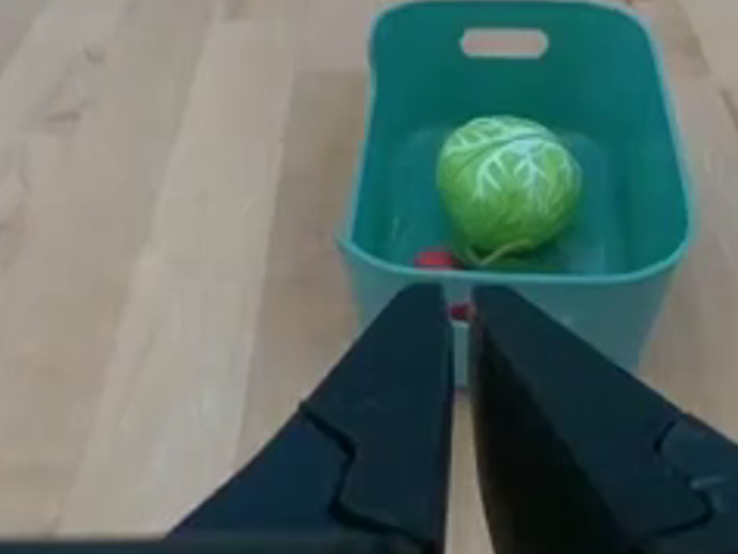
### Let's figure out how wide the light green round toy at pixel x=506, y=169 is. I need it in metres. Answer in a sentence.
A gripper closing on the light green round toy at pixel x=506, y=169 needs an opening of about 0.045 m.

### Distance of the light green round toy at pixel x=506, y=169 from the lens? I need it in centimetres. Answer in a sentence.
Measured from the camera, the light green round toy at pixel x=506, y=169 is 32.7 cm away.

